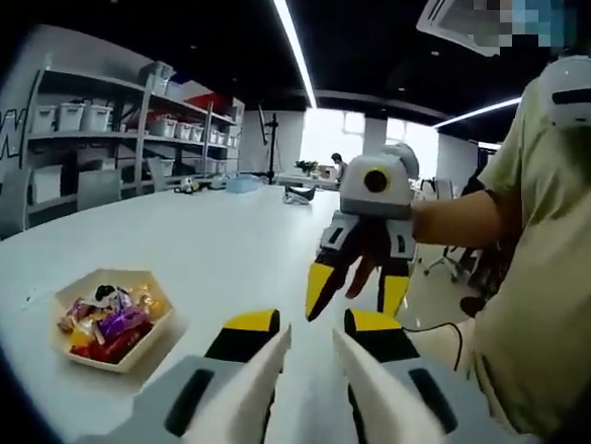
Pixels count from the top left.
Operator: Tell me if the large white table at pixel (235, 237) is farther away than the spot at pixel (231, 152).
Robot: no
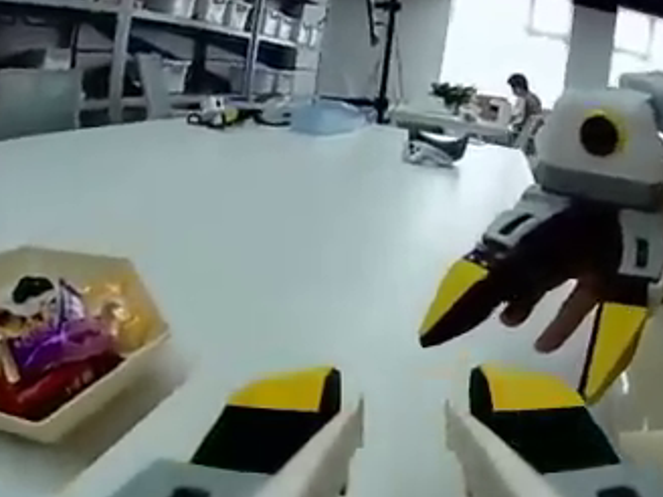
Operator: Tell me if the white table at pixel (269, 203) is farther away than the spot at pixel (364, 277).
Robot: yes
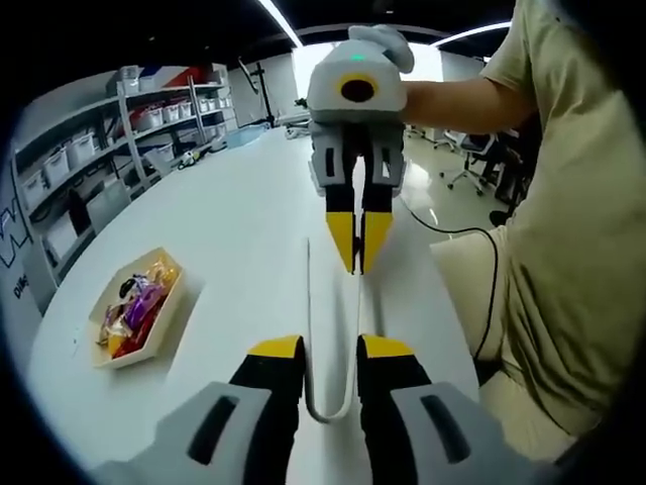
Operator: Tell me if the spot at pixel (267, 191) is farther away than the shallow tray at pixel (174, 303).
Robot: yes
